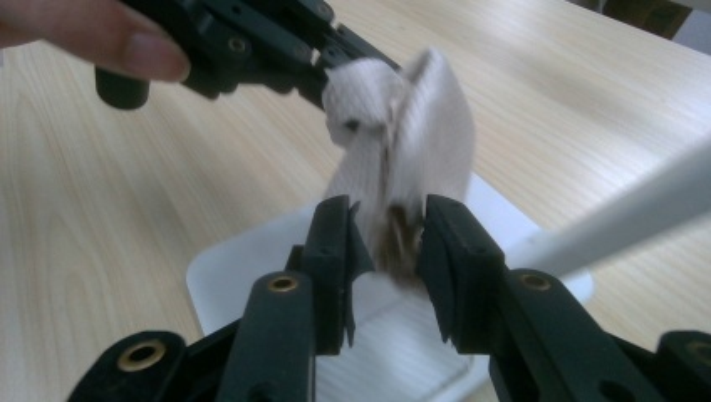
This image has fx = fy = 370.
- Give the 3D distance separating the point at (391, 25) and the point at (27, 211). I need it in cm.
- Approx. 33.6 centimetres.
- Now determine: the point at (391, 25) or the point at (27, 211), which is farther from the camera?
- The point at (391, 25).
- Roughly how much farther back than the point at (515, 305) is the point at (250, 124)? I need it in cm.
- Approx. 20.5 centimetres.
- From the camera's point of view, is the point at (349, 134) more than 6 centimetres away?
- Yes.
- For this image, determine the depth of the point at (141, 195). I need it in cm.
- Approx. 22.5 centimetres.
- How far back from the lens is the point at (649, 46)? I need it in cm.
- Approx. 36.0 centimetres.
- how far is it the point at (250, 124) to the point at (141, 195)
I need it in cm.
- Approx. 8.8 centimetres.
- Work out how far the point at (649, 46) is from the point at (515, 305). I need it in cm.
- Approx. 43.3 centimetres.
